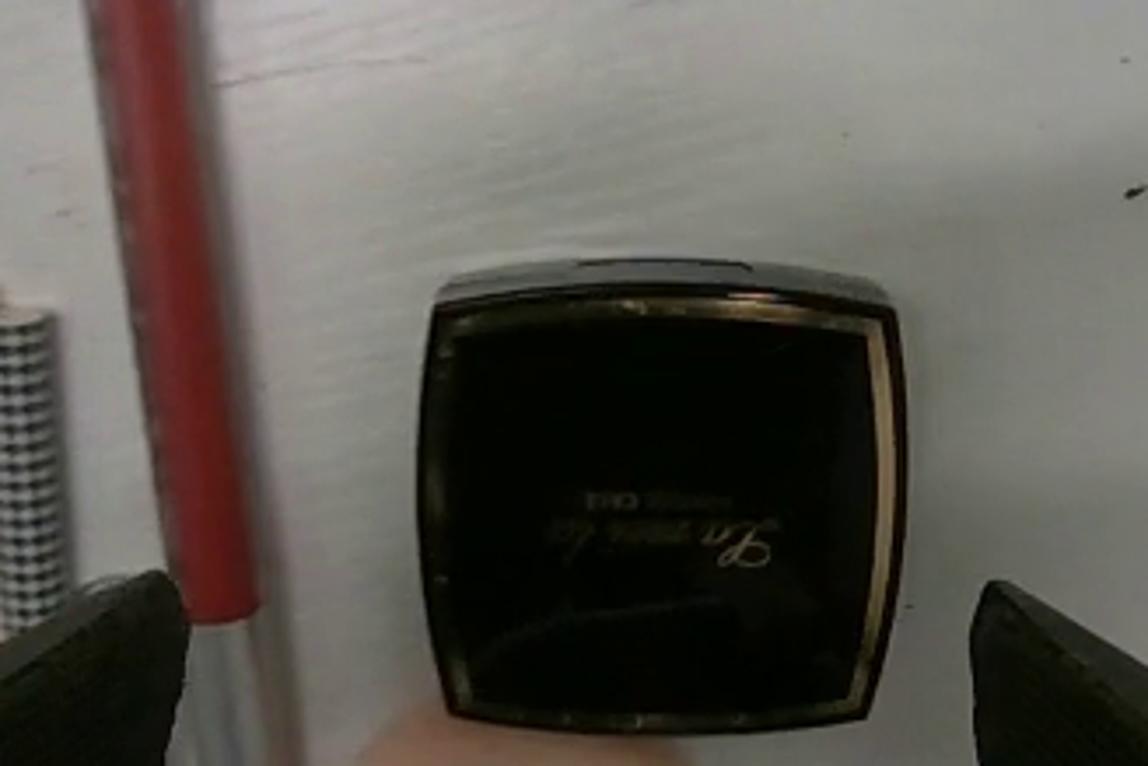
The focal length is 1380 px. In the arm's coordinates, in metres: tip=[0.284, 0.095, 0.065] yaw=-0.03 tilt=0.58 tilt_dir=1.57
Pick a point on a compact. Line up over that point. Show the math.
Compact: at (656, 438)
Where the gripper would land: (590, 500)
Error right in the image ≈ 0.009 m
Error up in the image ≈ 0.008 m
Image right, in the arm's axes = (cos(yaw), sin(yaw)) = (cos(-0.03), sin(-0.03)) = (1.000, -0.030)
Image up, in the arm's axes = (-sin(yaw), cos(yaw)) = (0.030, 1.000)
Move = error right × image right + error up × image up = 0.009 × (1.000, -0.030) + 0.008 × (0.030, 1.000) = (0.009, 0.008) m
Goal = tip + move = (0.284, 0.095) + (0.009, 0.008) = (0.293, 0.103) m
Length of the move = √(0.009² + 0.008²) = 0.012 m
Lined up before the move (within 0.02 m)? 0.012 < 0.02, so yes
